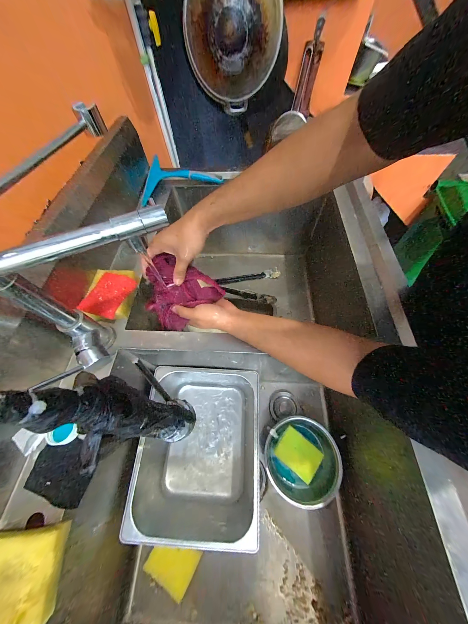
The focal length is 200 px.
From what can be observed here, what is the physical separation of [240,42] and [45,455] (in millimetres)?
1130

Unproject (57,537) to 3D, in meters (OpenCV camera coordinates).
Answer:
(-0.217, 0.277, 0.242)

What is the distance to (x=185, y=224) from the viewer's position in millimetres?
311

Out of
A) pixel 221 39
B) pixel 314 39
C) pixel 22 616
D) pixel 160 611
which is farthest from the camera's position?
pixel 314 39

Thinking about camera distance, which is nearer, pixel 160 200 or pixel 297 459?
pixel 297 459

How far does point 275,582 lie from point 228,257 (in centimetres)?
97.4

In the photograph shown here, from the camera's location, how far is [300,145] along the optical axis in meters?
0.26

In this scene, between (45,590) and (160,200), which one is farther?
(160,200)

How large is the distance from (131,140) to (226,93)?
45.4cm

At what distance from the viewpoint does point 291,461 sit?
507 millimetres

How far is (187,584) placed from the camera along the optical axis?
0.41 m

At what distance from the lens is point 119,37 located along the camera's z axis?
1.884 feet

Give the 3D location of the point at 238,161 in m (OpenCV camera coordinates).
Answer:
(0.028, -0.848, 1.105)

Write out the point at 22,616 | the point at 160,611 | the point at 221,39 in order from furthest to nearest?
the point at 221,39, the point at 160,611, the point at 22,616

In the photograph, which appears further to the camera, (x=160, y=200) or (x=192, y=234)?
(x=160, y=200)

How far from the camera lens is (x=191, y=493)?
0.51m

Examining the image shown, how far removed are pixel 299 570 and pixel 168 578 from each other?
290 millimetres

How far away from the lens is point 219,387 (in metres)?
0.61

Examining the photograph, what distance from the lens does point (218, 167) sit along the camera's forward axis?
112.5cm

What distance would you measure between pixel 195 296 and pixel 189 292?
0.01 metres

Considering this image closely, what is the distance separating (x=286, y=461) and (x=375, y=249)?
57.6cm

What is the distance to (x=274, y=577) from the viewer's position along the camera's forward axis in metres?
0.45

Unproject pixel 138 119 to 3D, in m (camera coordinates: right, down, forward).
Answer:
(-0.374, -0.754, 0.772)
